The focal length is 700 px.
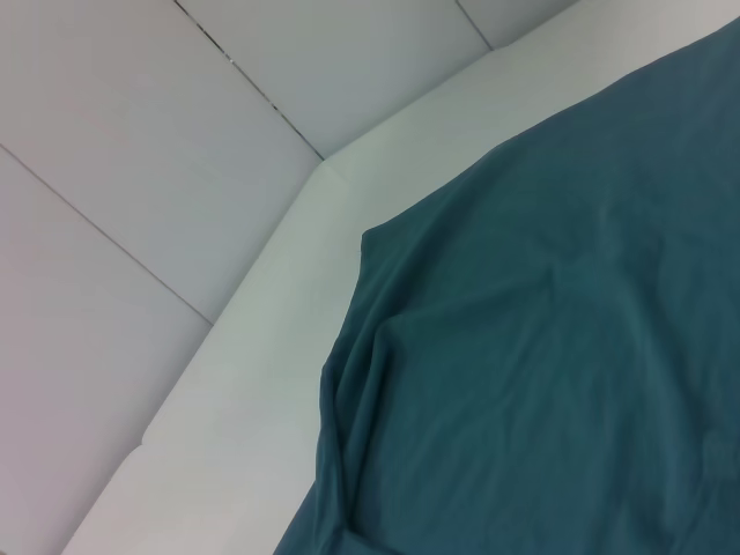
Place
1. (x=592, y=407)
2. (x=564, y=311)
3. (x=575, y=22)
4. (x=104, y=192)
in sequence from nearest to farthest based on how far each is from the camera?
(x=592, y=407)
(x=564, y=311)
(x=575, y=22)
(x=104, y=192)

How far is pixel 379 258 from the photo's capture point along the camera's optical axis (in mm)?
729

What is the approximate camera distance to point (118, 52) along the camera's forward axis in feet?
3.428

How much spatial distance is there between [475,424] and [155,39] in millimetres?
895

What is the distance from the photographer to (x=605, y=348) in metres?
0.403

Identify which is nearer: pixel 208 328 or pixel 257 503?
pixel 257 503

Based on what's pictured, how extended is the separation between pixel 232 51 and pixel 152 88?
15.9 centimetres

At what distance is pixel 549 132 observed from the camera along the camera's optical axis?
65.3 cm

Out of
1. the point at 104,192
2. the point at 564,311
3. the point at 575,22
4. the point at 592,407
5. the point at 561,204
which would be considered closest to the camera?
the point at 592,407

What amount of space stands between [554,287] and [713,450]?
0.190 meters

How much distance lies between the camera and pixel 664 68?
581mm

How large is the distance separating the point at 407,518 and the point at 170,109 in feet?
2.784

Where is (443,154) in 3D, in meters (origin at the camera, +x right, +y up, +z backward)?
(0.080, 0.151, -0.835)

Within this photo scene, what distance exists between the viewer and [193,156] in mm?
1098

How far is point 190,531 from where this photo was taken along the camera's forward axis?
625 mm

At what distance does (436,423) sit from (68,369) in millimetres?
603

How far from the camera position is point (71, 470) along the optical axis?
86.7cm

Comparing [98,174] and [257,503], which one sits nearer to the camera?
[257,503]

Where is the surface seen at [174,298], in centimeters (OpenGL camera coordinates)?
(-29.5, -2.6, -102.3)

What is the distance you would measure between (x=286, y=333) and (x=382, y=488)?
0.357 metres

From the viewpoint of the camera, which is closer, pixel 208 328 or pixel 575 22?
pixel 575 22

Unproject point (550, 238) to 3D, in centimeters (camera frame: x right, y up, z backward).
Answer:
(13.1, 3.2, -52.7)

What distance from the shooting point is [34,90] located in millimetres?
944
